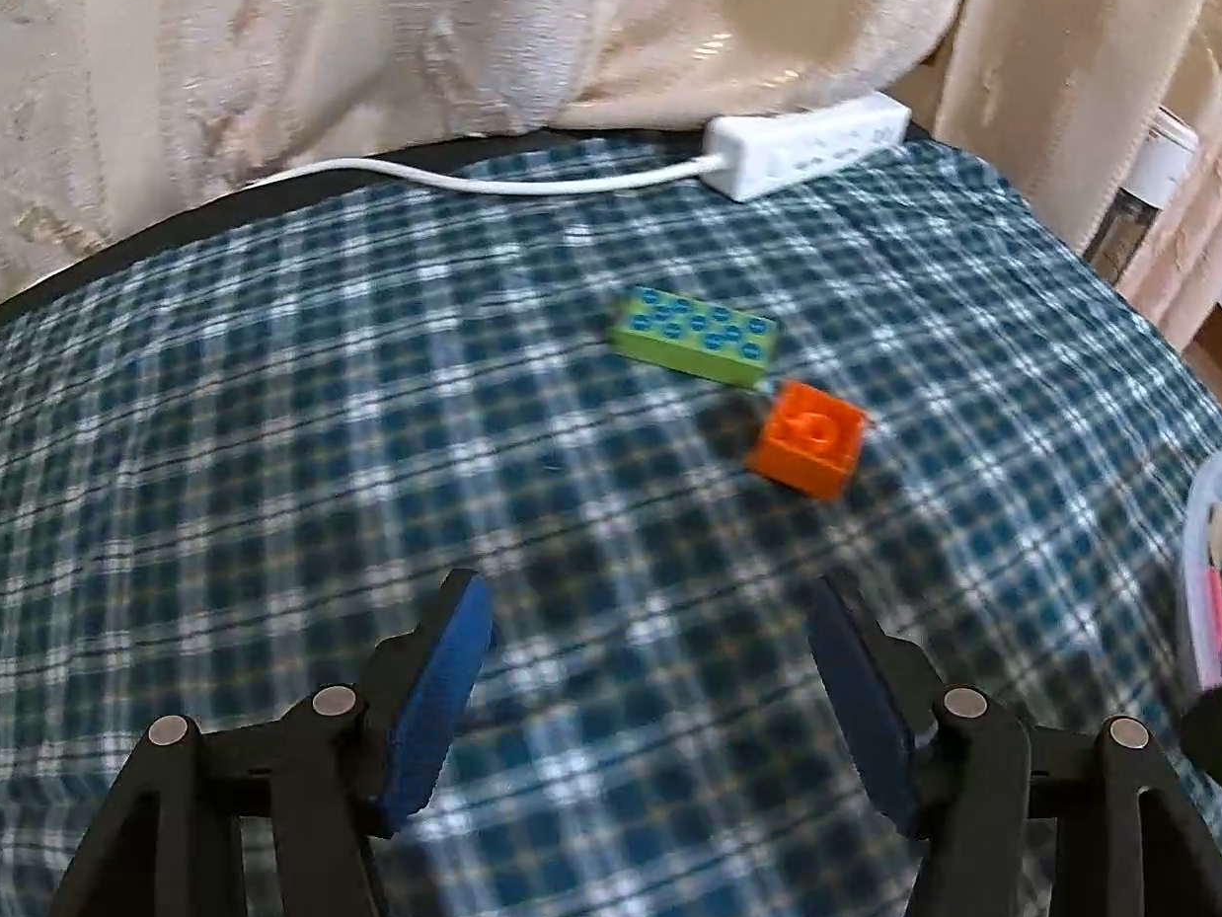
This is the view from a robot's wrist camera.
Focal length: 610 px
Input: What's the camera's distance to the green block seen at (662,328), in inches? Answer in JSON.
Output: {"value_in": 9.5}
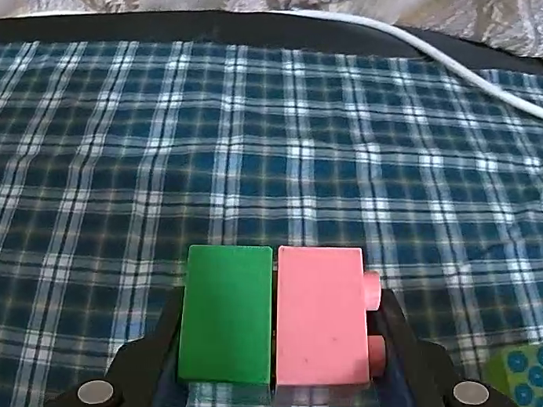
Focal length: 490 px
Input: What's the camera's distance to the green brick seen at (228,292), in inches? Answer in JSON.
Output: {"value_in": 4.0}
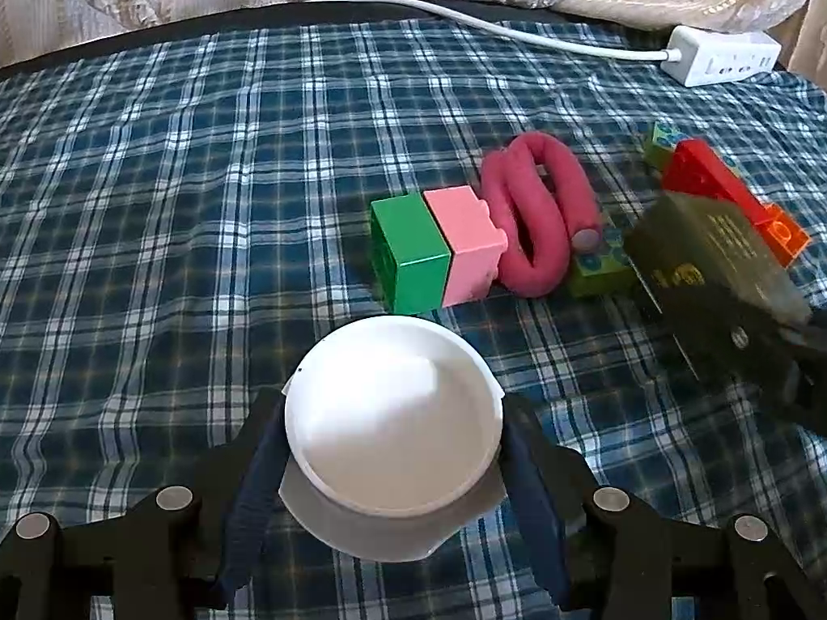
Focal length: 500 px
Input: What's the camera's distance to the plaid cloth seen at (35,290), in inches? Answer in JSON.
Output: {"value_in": 7.1}
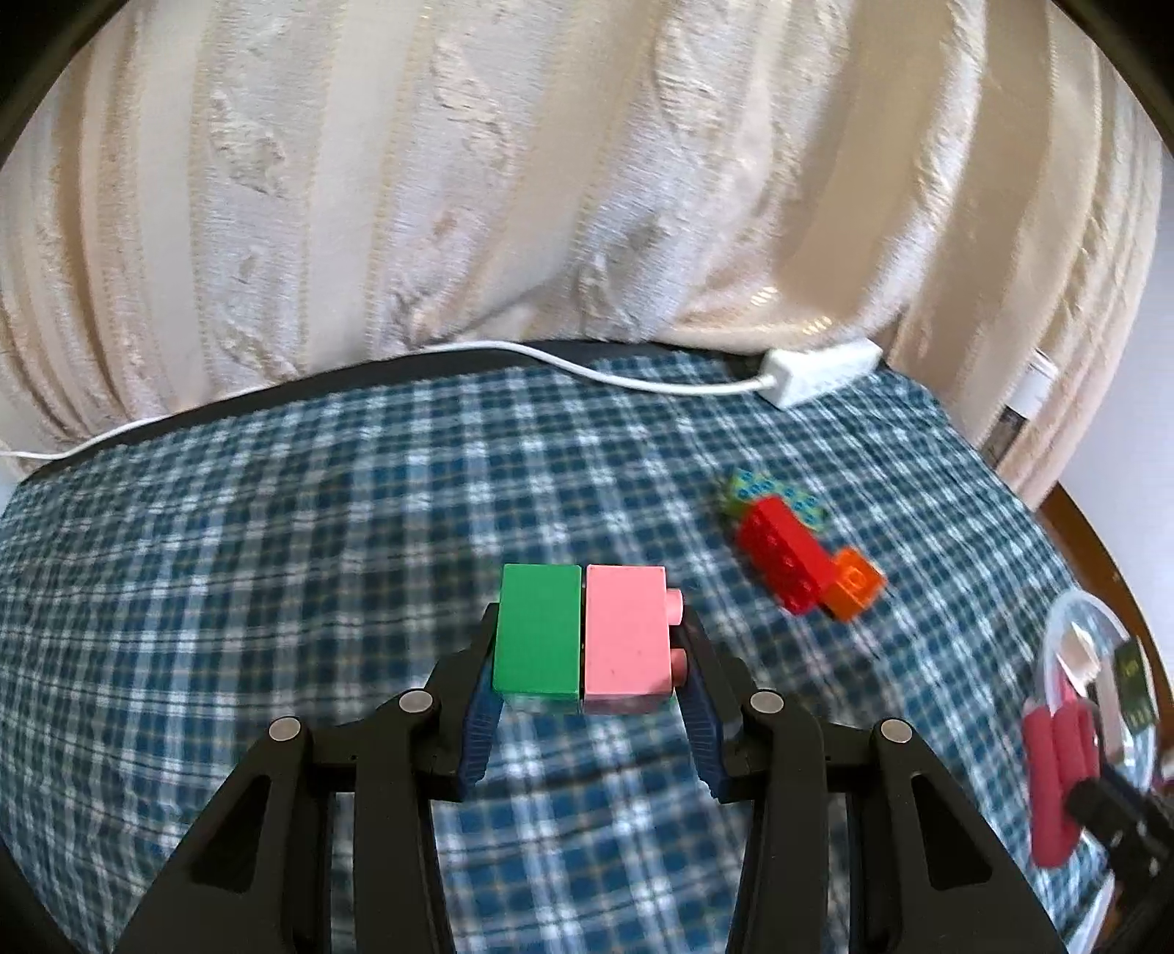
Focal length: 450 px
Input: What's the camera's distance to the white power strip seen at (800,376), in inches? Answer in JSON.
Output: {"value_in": 13.6}
